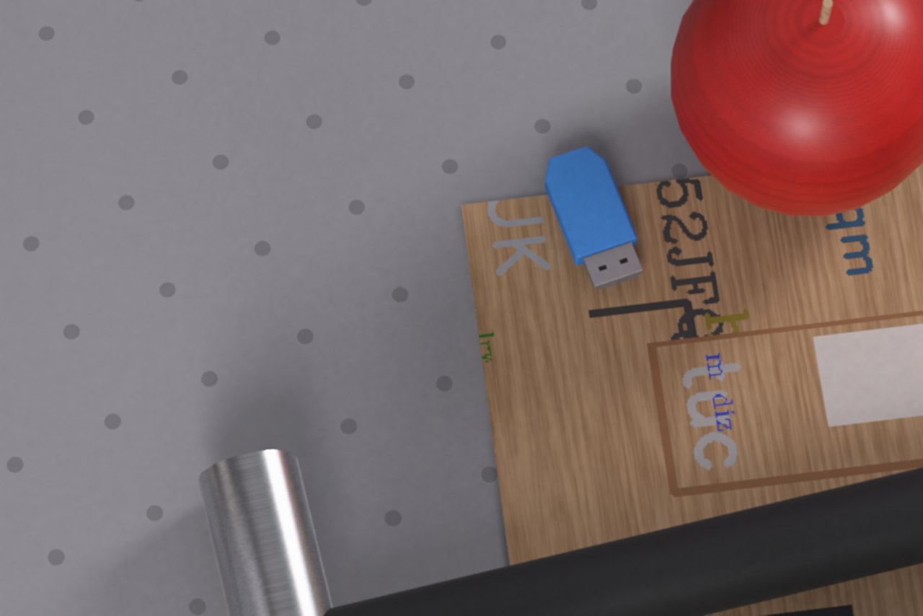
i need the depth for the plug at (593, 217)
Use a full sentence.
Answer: From the look of it, the plug at (593, 217) is 896 mm from the camera.
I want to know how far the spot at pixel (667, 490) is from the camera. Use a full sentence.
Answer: Measured from the camera, the spot at pixel (667, 490) is 877 mm away.
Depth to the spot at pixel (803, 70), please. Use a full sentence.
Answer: The camera's distance to the spot at pixel (803, 70) comes out to 845 mm.
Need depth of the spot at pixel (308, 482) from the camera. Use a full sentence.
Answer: The estimated depth of the spot at pixel (308, 482) from the camera is 878 mm.
